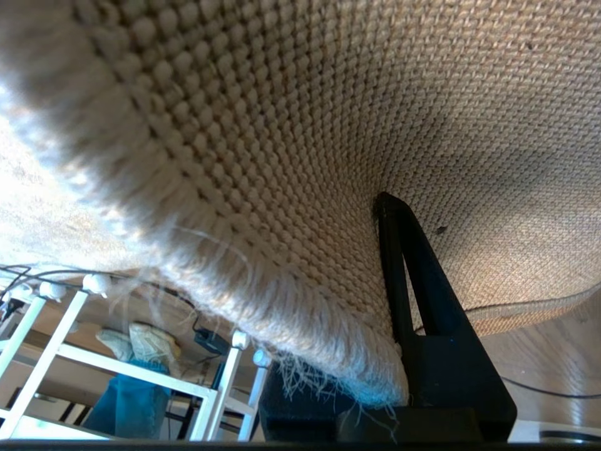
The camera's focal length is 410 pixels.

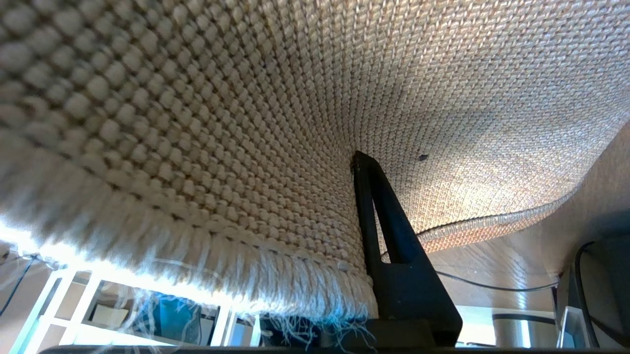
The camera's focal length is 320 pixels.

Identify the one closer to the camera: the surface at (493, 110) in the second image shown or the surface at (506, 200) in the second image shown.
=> surface at (493, 110) in the second image shown
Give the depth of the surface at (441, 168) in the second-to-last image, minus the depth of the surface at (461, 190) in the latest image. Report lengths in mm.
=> -35
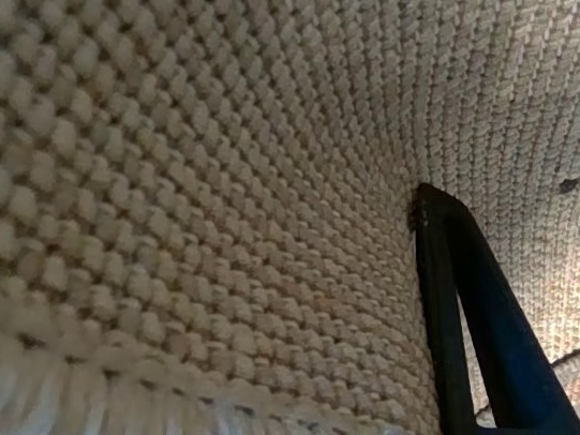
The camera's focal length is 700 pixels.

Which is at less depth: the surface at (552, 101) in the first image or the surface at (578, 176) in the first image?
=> surface at (552, 101) in the first image
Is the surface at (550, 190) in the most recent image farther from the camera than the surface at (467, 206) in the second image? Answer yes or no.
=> No.
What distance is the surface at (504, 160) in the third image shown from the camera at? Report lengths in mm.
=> 130
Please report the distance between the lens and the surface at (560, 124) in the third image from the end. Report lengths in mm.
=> 114
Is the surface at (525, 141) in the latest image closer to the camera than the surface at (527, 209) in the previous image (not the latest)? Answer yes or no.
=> Yes.
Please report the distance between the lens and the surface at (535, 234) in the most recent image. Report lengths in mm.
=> 145
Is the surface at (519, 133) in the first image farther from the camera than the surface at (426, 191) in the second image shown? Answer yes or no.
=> No.
